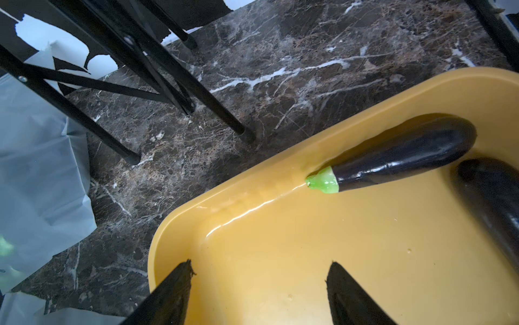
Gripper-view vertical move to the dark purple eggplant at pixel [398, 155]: up
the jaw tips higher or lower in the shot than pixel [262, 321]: higher
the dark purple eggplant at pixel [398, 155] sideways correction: right by 13.6 cm
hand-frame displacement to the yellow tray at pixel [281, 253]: right by 2.8 cm, down by 9.6 cm, forward by 9.0 cm
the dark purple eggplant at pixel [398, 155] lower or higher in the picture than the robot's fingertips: higher
